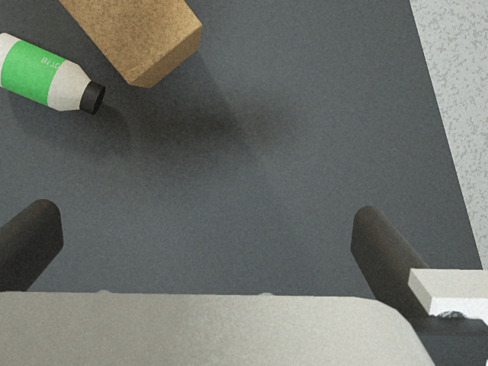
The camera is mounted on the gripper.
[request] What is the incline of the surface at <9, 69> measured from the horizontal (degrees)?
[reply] 7°
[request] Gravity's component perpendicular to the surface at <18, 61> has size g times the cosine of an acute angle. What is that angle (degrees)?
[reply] 16°
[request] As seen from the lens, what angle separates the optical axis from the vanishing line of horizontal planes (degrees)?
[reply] 76°
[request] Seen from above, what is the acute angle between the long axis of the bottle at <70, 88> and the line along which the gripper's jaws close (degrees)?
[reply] 23°
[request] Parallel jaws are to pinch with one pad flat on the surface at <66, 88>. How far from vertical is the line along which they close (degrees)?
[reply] 29°
